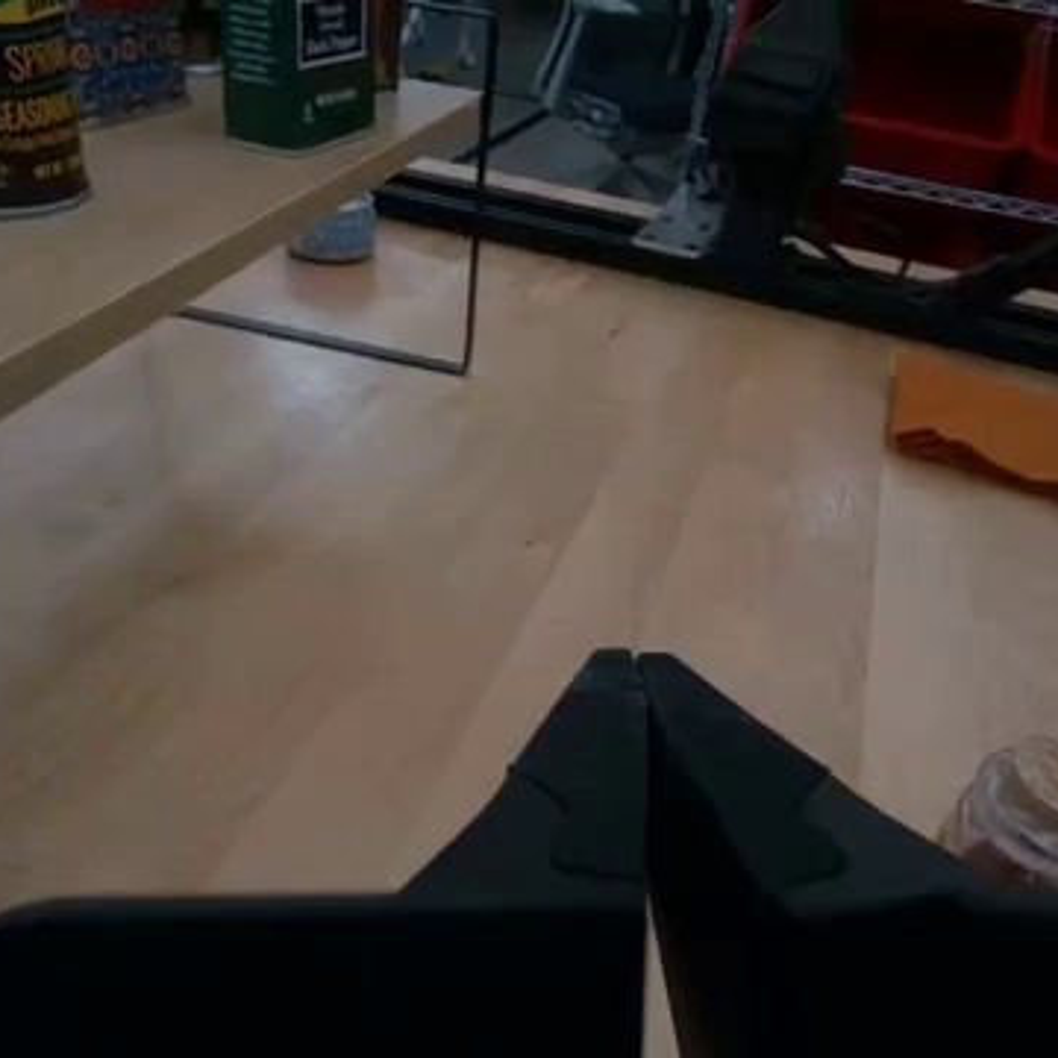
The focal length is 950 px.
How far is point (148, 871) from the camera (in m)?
0.253
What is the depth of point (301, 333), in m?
0.529
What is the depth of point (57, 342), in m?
0.194
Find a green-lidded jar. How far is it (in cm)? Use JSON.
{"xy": [298, 57], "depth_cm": 30.5}
